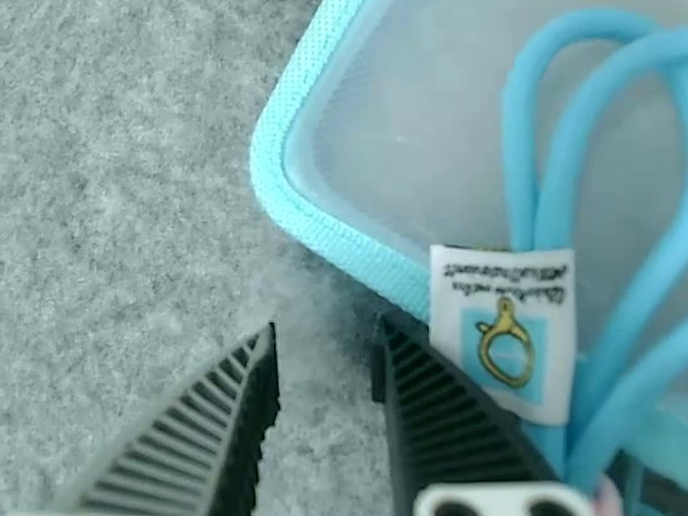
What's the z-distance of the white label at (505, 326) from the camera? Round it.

Depth: 0.10 m.

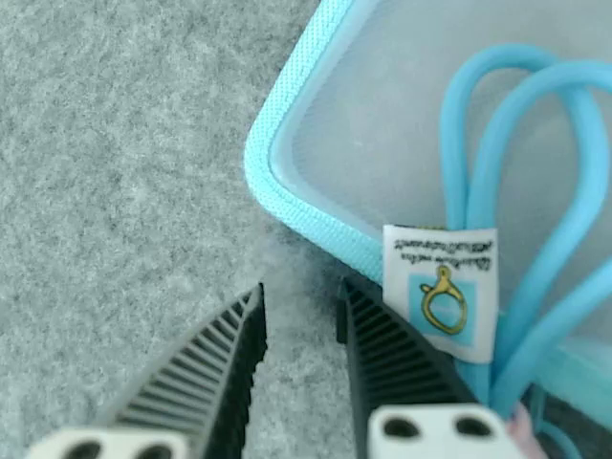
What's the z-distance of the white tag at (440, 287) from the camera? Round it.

Depth: 0.10 m.

